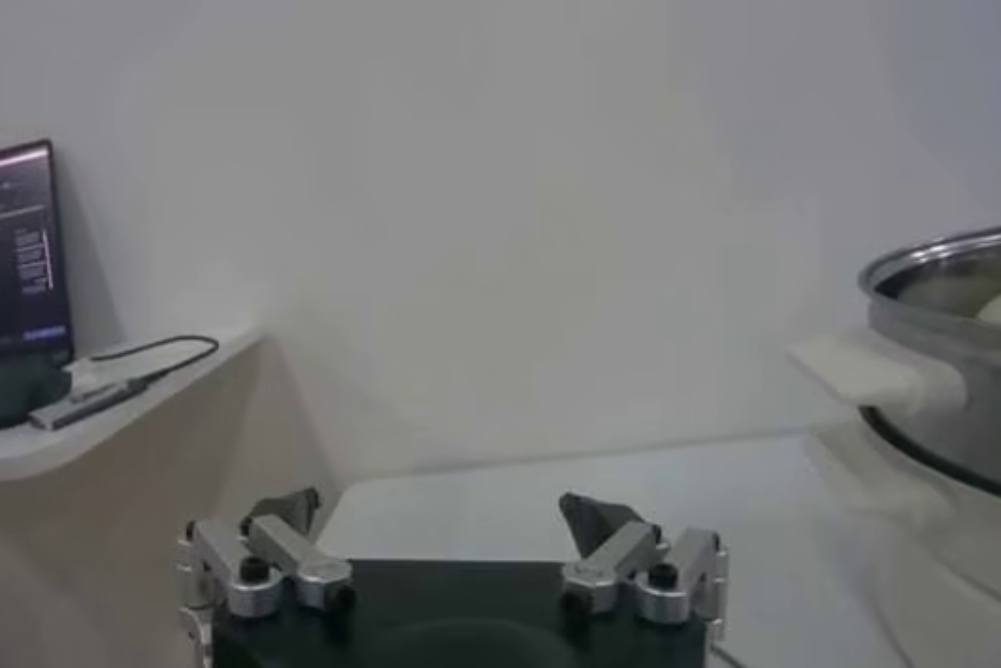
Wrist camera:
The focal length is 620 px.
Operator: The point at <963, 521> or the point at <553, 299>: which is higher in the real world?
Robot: the point at <553, 299>
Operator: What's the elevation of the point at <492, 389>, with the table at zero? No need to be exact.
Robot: 80 millimeters
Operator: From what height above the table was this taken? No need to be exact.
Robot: 314 millimeters
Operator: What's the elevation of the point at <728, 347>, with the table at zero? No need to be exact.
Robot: 92 millimeters
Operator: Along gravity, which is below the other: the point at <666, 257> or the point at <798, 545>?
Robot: the point at <798, 545>
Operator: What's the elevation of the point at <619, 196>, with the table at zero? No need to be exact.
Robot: 256 millimeters
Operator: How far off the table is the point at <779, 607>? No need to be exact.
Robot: 0 millimeters
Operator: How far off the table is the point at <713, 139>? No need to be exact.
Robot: 291 millimeters
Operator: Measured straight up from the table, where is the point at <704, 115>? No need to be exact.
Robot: 314 millimeters
